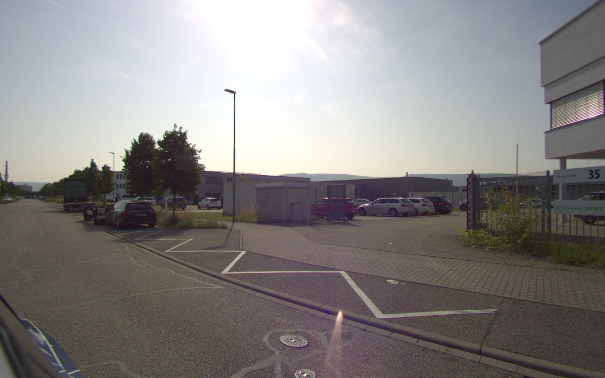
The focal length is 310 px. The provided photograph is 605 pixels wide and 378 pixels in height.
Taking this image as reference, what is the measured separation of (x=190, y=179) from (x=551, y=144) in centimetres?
2024

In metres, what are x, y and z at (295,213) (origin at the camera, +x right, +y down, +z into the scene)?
(-0.12, 1.43, 18.35)

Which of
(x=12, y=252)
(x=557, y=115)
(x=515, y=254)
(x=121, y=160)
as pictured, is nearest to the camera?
(x=515, y=254)

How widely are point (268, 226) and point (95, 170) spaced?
3711 centimetres

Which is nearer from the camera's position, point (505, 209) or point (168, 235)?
point (505, 209)

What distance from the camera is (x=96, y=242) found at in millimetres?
12171

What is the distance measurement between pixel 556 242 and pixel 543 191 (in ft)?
4.87

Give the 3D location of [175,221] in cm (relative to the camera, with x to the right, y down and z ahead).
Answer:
(-672, 182, 1730)

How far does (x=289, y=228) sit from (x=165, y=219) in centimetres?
698

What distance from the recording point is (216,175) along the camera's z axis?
226 ft

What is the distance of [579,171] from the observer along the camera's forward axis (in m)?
7.96

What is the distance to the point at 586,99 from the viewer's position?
596 inches

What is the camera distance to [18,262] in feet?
25.6

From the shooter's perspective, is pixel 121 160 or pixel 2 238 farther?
pixel 121 160

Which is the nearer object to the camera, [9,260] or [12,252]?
[9,260]

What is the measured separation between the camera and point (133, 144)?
23073 millimetres

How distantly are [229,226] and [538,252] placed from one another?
45.1 ft

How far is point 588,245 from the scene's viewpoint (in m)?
8.51

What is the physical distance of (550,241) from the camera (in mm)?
8541

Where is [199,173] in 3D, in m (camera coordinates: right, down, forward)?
(-5.87, -0.83, 18.77)

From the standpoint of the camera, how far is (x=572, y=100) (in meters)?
15.9

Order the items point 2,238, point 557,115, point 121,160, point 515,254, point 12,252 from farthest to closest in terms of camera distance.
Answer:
point 121,160 > point 557,115 > point 2,238 > point 12,252 > point 515,254

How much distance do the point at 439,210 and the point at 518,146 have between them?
14072mm
